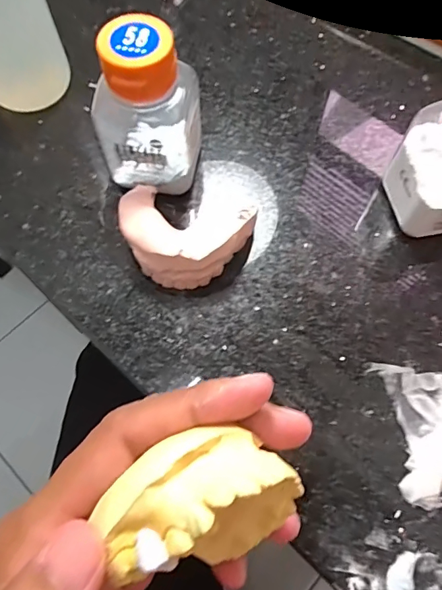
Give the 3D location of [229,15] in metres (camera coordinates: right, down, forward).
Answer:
(0.005, -0.175, 0.274)

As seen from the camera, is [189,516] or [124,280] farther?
[124,280]

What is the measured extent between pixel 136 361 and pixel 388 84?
21.0 cm

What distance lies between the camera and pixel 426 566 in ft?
0.538

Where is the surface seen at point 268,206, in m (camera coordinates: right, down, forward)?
(0.024, -0.045, 0.222)

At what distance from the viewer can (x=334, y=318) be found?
20.1 centimetres

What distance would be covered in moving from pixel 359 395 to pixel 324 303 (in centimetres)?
4.4

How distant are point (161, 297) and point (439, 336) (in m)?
0.127

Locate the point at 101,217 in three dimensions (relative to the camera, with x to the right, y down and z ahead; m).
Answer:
(-0.060, -0.039, 0.221)

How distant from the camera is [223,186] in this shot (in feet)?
0.741

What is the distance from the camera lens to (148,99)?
0.171m

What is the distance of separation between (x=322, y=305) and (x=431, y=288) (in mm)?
53

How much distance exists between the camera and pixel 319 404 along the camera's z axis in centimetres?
18.6

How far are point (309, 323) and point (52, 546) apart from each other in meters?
0.133

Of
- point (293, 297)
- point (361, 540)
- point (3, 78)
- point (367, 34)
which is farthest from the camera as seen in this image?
point (367, 34)

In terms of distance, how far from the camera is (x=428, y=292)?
8.10 inches

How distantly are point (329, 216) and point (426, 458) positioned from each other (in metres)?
0.118

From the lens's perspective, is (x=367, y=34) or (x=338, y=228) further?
(x=367, y=34)

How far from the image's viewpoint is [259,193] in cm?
22.4

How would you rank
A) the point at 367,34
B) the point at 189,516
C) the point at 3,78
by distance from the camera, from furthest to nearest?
the point at 367,34 > the point at 3,78 > the point at 189,516

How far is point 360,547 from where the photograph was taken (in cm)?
16.7

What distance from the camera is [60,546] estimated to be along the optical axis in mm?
108
